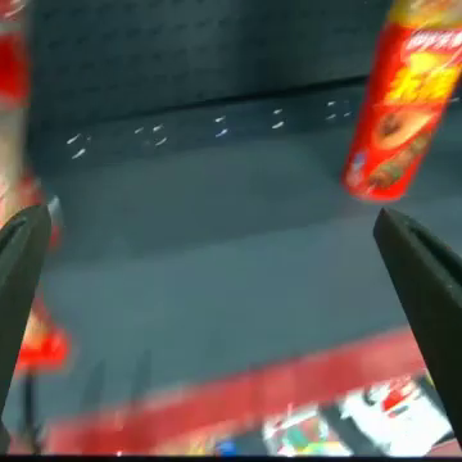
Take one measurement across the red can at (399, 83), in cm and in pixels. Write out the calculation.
Physical span ~ 7.2 cm
Edges: (371, 69), (446, 107)
Span in pixels = sqrt((446 - 371)**2 + (107 - 69)**2) = 84 px
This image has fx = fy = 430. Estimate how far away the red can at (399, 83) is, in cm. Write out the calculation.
Distance from the camera = focal length * physical span / span in pixels = 430 * 7.2 / 84 = 36.9 cm
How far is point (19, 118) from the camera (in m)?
0.319
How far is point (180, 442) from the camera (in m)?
0.274
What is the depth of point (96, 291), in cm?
33.2
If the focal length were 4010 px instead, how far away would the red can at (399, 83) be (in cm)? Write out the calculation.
Distance from the camera = focal length * physical span / span in pixels = 4010 * 7.2 / 84 = 343.7 cm
